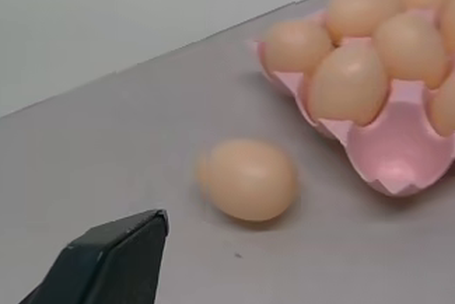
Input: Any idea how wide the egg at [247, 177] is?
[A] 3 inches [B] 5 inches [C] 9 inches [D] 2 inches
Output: D
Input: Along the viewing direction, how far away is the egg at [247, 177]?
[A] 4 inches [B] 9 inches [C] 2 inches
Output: B
